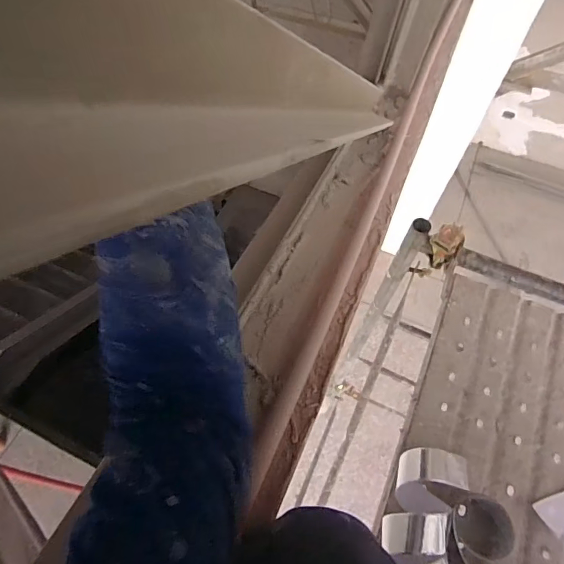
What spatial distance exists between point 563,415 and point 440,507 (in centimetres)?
30.2

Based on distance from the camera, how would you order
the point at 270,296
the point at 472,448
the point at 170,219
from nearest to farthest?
the point at 170,219 < the point at 270,296 < the point at 472,448

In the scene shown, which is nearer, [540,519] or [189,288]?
[189,288]

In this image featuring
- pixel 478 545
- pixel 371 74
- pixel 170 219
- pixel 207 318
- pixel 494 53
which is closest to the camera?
pixel 170 219

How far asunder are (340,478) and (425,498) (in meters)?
1.788

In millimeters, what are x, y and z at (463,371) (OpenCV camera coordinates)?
(329, 161, 803)

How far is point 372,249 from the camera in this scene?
62.8 cm

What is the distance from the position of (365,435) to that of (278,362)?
204.0 centimetres

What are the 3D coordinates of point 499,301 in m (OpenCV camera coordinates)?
(0.438, 0.037, 0.889)

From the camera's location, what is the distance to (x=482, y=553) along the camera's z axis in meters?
0.662

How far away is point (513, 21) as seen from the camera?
1722 millimetres

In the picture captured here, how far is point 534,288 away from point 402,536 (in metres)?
0.578

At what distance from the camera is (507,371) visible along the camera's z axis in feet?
2.670

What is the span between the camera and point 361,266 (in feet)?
1.986

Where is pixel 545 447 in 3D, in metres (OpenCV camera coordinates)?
(0.438, 0.275, 0.749)

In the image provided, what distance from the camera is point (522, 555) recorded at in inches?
26.35

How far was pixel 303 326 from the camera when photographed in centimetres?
54.1

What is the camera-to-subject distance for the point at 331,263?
0.608 m

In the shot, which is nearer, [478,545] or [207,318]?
[207,318]

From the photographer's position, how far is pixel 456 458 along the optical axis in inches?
26.92

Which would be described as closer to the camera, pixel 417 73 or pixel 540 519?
pixel 540 519

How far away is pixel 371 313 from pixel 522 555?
0.724 metres

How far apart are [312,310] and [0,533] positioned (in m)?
0.893
